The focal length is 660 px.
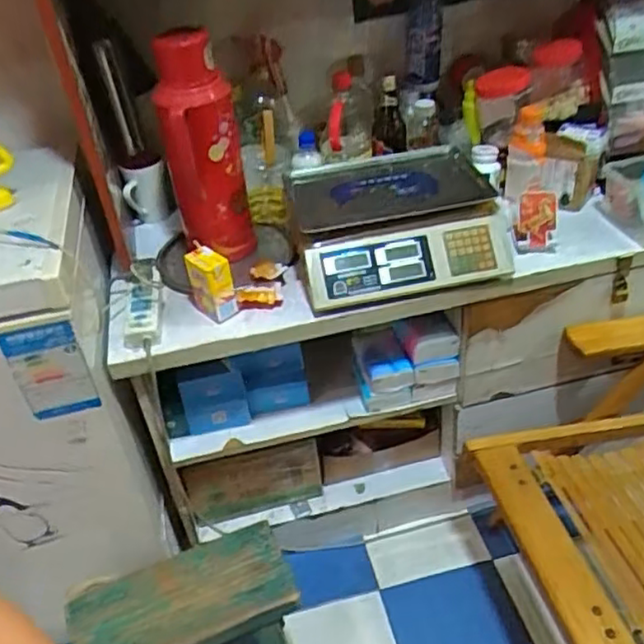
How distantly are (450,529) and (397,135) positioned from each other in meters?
0.824

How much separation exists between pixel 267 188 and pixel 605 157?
63.5cm

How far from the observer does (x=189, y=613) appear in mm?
1039

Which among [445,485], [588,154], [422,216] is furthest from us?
[445,485]

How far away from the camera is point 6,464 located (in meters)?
0.976

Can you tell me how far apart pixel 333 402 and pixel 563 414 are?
0.470m

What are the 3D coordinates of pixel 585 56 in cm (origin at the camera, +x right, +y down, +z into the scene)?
(47.6, -47.9, 118.8)

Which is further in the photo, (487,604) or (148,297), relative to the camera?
(487,604)

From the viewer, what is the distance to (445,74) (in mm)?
1255

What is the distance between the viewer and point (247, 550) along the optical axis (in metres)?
1.105

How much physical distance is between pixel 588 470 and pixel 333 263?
63.1cm

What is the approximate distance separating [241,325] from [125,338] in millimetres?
177

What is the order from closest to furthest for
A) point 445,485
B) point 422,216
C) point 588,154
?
point 422,216, point 588,154, point 445,485

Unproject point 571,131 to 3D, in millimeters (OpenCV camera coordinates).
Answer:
(452, -345, 1193)

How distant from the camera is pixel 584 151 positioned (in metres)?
1.190

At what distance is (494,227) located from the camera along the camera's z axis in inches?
41.04

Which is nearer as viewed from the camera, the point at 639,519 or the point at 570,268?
the point at 570,268

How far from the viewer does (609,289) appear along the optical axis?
113.6 centimetres

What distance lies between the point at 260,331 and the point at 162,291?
0.192m

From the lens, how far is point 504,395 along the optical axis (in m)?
1.235

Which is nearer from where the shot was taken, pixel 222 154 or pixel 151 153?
pixel 222 154

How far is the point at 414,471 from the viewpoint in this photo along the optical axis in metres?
1.387

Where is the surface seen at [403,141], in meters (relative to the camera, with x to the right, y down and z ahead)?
(0.157, -0.345, 1.259)
